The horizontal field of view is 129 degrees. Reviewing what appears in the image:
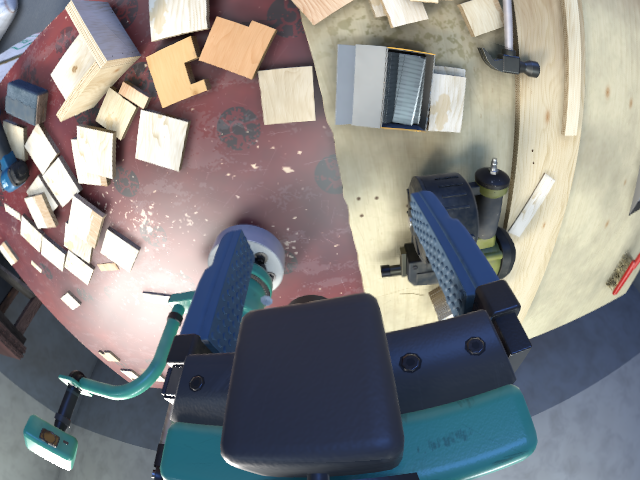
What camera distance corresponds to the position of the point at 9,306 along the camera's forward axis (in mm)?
1359

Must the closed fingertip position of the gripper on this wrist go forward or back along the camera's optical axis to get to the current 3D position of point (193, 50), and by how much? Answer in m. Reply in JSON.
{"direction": "forward", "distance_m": 0.172}

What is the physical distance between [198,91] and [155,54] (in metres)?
0.093

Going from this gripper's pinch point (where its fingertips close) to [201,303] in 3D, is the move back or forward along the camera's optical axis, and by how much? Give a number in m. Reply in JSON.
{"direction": "back", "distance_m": 0.036}

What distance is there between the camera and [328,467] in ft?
0.090

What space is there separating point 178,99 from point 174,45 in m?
0.082

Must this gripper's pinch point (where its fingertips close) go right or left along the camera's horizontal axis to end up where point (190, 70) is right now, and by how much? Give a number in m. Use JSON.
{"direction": "left", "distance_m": 0.190}

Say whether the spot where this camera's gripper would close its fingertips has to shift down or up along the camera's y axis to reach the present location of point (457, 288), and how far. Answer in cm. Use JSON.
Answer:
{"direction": "down", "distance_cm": 2.1}

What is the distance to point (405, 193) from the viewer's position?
455 millimetres

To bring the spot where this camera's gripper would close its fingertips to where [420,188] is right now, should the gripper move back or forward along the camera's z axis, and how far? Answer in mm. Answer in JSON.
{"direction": "forward", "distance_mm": 231}

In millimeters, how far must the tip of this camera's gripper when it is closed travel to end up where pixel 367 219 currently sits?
367

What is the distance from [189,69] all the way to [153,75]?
2.22 inches

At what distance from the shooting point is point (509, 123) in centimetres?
37.2

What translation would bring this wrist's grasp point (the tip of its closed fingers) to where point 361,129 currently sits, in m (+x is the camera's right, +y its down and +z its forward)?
(0.057, -0.155, 0.262)

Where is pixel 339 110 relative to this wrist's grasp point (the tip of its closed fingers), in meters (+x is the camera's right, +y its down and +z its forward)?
(0.022, -0.162, 0.214)

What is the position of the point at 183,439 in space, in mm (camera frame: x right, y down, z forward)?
(-29, 43, 46)

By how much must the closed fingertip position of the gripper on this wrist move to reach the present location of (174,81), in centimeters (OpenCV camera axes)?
(-21.1, -22.0, 19.6)

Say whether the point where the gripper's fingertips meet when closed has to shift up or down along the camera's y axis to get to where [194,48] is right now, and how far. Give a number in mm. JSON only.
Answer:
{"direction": "up", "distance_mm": 255}

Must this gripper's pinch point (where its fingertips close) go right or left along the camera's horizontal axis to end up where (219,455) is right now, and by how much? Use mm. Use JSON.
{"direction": "left", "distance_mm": 24}

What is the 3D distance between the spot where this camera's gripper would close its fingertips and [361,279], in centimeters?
47.8
